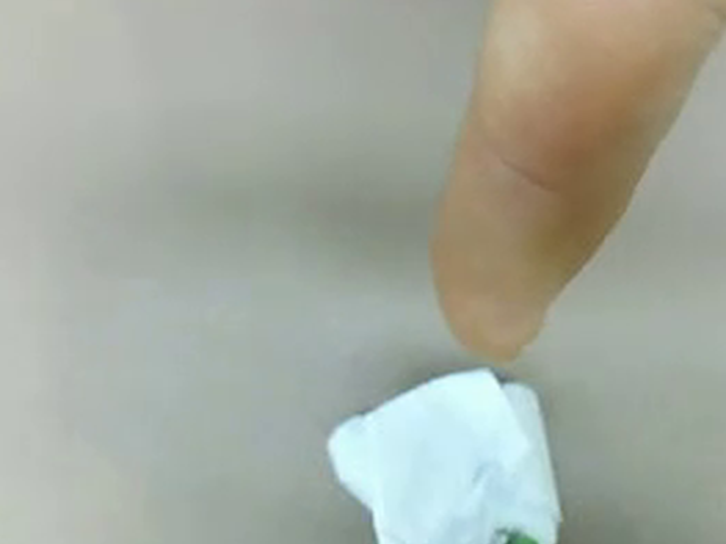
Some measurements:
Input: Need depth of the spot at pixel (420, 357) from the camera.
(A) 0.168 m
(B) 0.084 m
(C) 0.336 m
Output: (A) 0.168 m
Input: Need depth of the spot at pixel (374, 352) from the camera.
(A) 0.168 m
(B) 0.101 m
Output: (A) 0.168 m
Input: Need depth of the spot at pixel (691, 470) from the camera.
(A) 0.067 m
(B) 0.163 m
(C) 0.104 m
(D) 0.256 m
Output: (B) 0.163 m
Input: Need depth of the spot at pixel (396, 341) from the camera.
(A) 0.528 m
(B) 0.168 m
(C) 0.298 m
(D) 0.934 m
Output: (B) 0.168 m
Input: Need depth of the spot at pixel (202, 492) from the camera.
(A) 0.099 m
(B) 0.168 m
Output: (B) 0.168 m
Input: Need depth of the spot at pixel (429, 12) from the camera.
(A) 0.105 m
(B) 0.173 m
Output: (B) 0.173 m
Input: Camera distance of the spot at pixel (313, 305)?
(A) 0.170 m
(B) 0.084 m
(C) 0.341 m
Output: (A) 0.170 m
